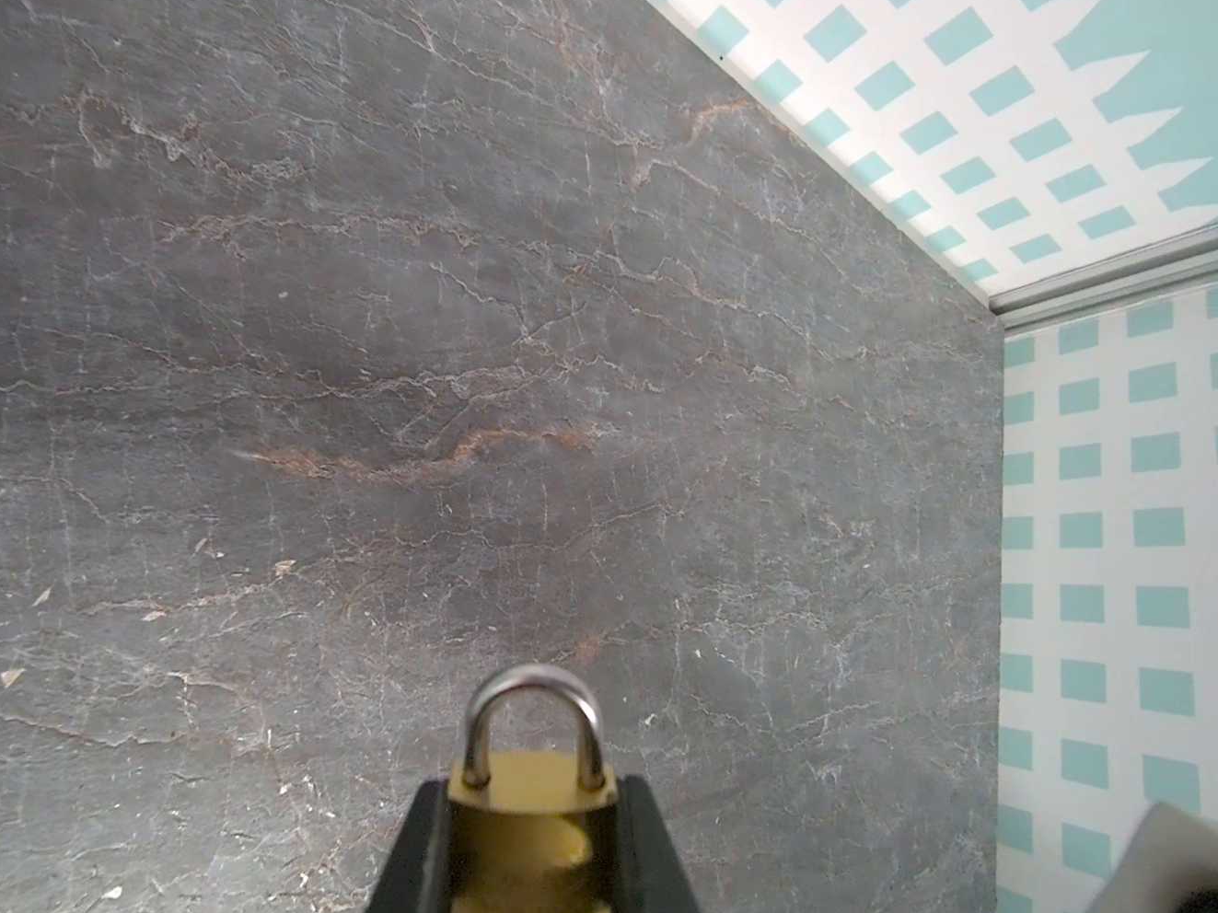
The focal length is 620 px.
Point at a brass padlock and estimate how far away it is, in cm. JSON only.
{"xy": [532, 822], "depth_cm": 8.1}
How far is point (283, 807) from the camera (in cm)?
23.6
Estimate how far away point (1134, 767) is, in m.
0.466
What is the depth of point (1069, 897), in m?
0.475
